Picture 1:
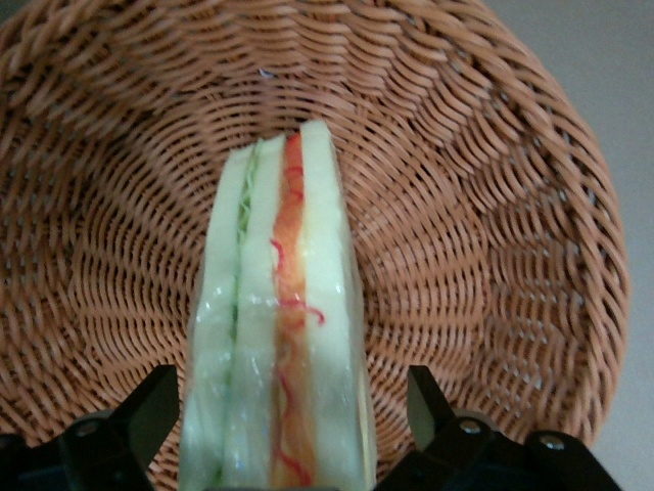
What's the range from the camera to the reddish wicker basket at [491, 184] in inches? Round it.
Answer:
7
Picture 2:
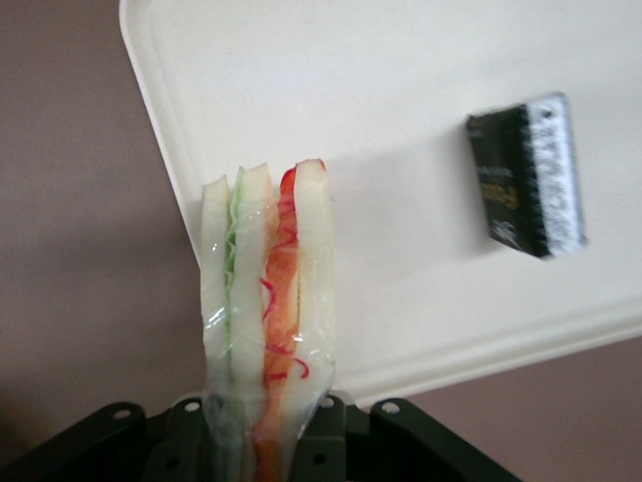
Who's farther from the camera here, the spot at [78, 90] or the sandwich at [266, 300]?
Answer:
spot at [78, 90]
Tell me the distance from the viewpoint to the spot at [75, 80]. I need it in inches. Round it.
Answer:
8
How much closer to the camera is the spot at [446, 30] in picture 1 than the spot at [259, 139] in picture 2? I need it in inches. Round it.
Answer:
3
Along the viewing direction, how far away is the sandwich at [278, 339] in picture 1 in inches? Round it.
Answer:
4
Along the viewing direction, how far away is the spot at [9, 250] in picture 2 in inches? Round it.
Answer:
9
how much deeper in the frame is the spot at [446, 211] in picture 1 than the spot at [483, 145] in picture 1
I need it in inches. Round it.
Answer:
1
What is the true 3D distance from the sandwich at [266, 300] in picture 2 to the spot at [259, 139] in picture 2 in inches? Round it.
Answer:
5
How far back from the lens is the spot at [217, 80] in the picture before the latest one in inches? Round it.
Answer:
7
